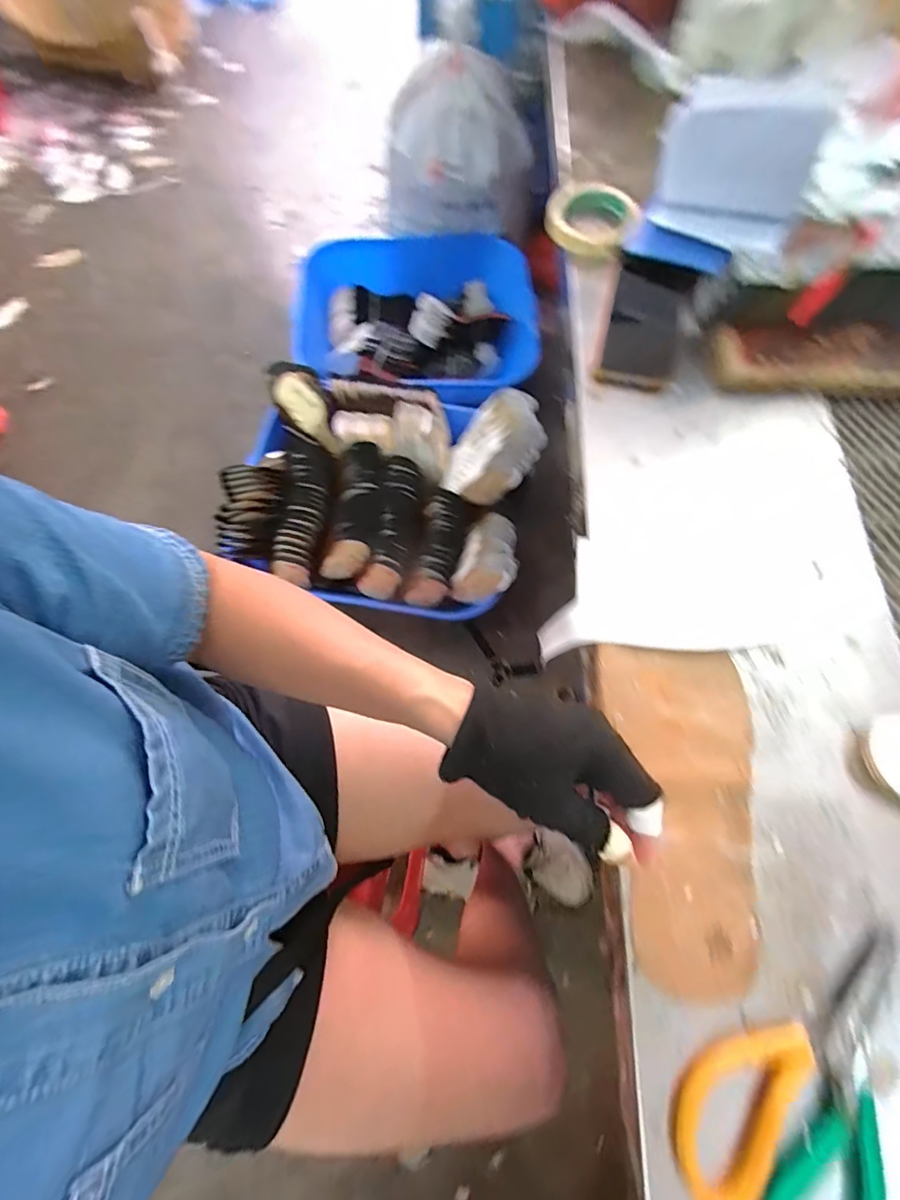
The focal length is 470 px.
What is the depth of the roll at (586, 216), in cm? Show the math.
Opposite edges: (545, 215), (638, 215)
Physical span ≈ 10.4 cm
Span in the image = 638 − 545 = 93 px
Depth = focal length × physical span ÷ span in the image = 470 × 10.4 ÷ 93 = 52.6 cm
